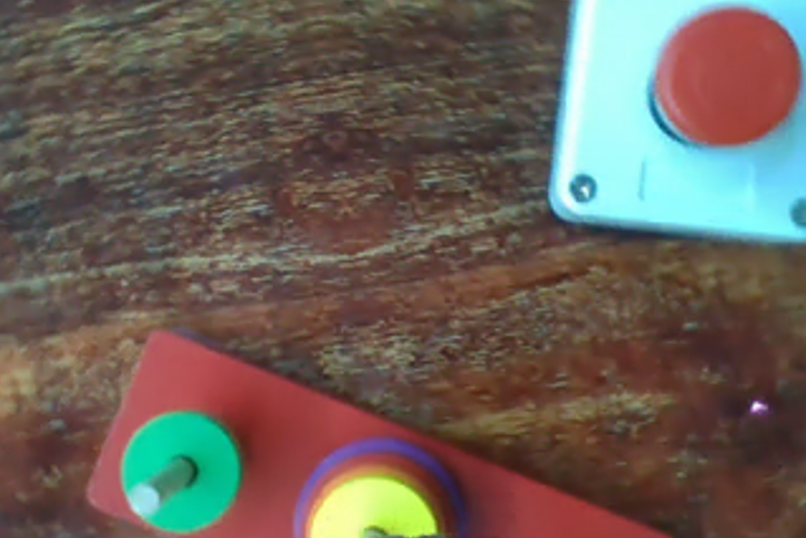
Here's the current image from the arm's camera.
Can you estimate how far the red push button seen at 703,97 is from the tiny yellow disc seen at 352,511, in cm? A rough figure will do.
approx. 15 cm

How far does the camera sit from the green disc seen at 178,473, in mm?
approx. 312 mm

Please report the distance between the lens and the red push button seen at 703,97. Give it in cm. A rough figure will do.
approx. 27 cm

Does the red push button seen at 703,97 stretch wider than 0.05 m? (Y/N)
N

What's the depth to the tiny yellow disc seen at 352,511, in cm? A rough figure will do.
approx. 32 cm

